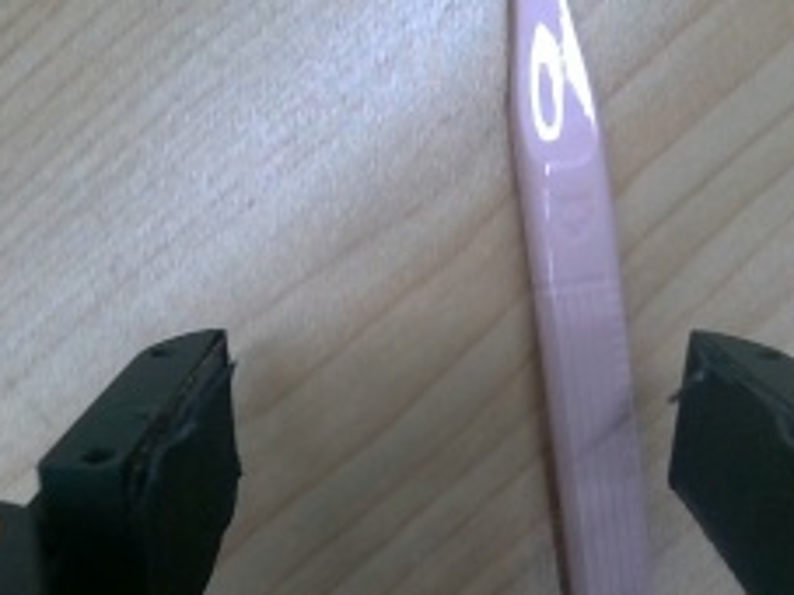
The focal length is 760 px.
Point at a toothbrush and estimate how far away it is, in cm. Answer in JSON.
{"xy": [554, 124], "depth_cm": 10.6}
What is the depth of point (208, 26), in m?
0.11
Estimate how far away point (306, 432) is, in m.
0.12
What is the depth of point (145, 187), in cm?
11.2
